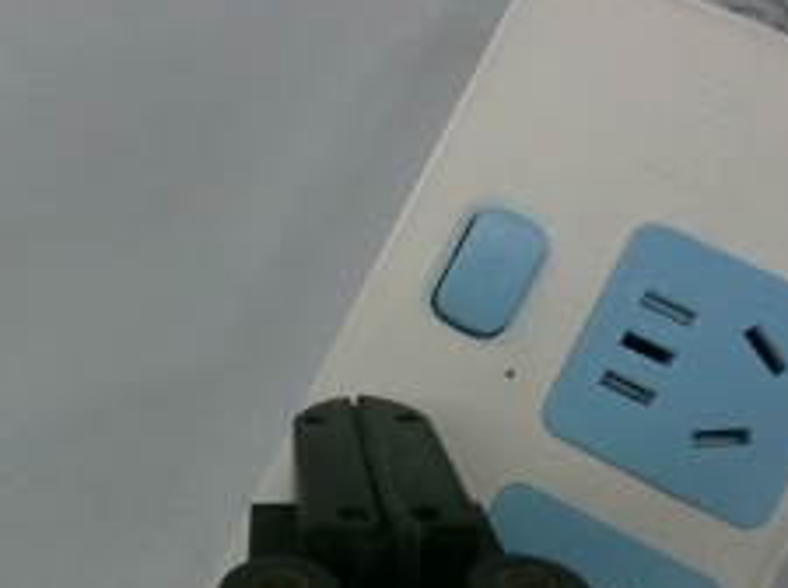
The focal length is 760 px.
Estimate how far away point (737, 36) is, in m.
0.11
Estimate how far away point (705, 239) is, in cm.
10.8
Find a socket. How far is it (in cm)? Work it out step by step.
Pixel: (712, 351)
Edges: (648, 482), (757, 266)
Size in pixels = √((757 − 648)² + (482 − 266)²) = 242 px
True size ≈ 3.4 cm
Distance from the camera = focal length × true size ÷ size in pixels = 760 × 3.4 ÷ 242 = 10.7 cm
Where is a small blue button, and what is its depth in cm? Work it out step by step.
Pixel: (502, 243)
Edges: (460, 330), (518, 214)
Size in pixels = √((518 − 460)² + (330 − 214)²) = 130 px
True size ≈ 1.9 cm
Distance from the camera = focal length × true size ÷ size in pixels = 760 × 1.9 ÷ 130 = 11.1 cm
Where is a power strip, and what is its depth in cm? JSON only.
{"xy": [656, 260], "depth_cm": 10.8}
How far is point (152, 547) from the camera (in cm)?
14.5
